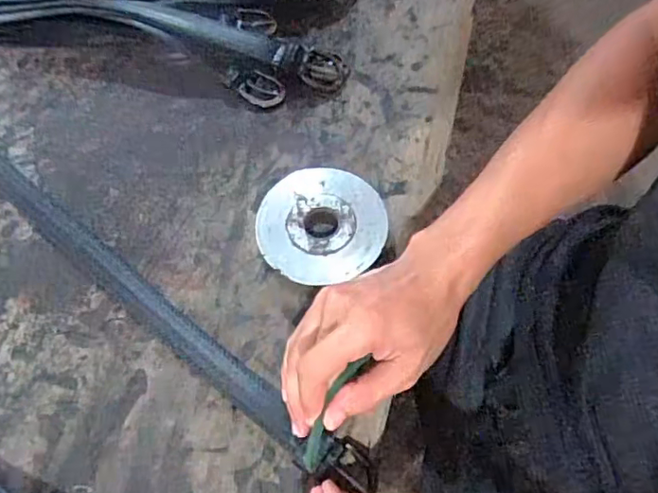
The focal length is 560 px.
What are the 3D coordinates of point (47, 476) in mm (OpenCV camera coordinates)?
(-179, 146, 361)

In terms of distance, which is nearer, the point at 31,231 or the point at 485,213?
the point at 485,213

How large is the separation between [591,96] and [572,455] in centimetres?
24.1

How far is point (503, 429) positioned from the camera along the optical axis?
458mm

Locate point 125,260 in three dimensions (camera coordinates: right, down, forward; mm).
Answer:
(-156, 10, 429)

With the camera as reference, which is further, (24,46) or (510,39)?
(510,39)

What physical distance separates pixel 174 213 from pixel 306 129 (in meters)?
0.131

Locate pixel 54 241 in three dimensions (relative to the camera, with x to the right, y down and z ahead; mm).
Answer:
(-215, -4, 437)

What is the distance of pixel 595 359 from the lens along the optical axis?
38.7 centimetres

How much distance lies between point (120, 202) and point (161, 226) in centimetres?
4.4

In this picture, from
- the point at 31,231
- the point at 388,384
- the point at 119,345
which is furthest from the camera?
the point at 31,231

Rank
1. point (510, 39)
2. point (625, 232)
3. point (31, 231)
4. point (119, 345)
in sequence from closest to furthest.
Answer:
point (625, 232) → point (119, 345) → point (31, 231) → point (510, 39)

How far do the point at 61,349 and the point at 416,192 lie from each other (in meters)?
0.291

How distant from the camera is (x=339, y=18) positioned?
536 mm

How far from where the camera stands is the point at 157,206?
450mm

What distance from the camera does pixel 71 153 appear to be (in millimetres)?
475

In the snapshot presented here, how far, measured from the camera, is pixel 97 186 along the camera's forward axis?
1.509 feet

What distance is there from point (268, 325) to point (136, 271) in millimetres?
112

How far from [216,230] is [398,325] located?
0.605 ft

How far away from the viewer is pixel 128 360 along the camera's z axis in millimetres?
395

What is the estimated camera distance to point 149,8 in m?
0.494

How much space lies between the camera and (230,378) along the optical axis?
385 millimetres

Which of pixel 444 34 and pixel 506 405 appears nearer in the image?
pixel 506 405
